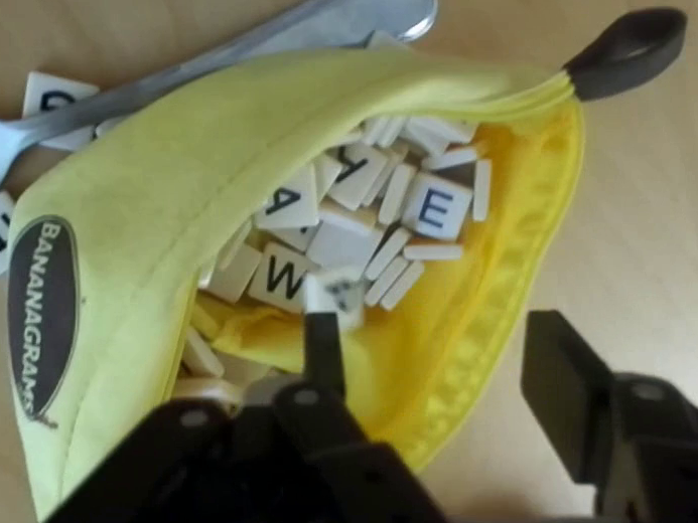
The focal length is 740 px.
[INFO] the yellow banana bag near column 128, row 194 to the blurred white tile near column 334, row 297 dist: 8 cm
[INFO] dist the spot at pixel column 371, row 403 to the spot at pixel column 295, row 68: 10 cm
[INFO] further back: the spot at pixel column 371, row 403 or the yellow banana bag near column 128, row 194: The spot at pixel column 371, row 403
